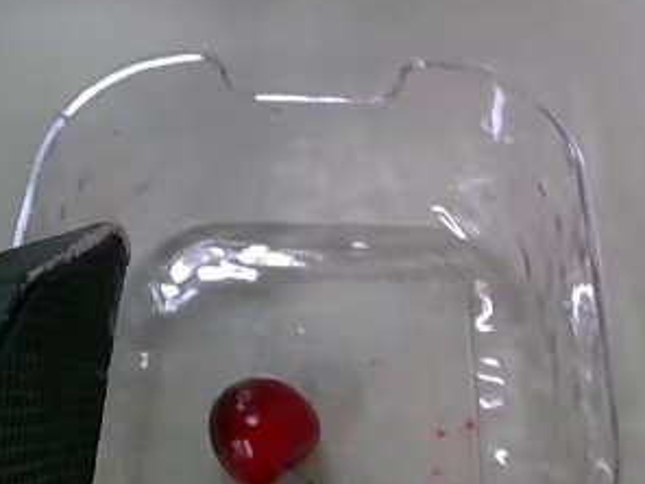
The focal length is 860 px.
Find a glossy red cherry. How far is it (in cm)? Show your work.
Location: (264, 428)
Edges: (229, 386), (291, 468)
Apparent size = √((291 - 229)² + (468 - 386)²) = 103 px
Physical size ≈ 2.9 cm
Distance from the camera = focal length · physical size / apparent size = 860 · 2.9 / 103 = 24.2 cm
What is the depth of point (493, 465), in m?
0.25
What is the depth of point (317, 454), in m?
0.26
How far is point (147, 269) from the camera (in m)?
0.29
